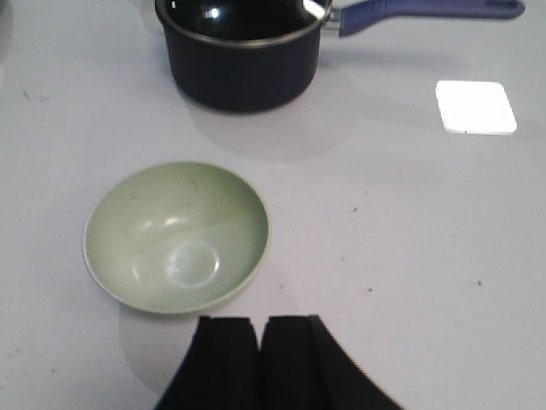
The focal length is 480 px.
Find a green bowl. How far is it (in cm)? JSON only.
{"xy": [176, 238], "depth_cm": 41.2}
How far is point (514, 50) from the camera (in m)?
0.558
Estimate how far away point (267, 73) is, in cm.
45.7
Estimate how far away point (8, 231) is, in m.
0.412
